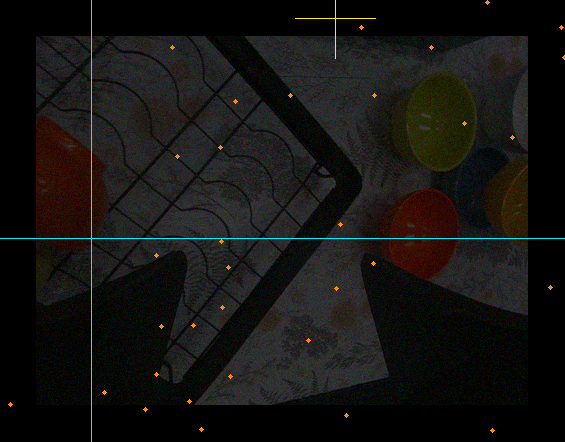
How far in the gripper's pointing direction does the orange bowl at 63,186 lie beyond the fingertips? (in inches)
2 in
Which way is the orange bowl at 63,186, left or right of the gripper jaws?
left
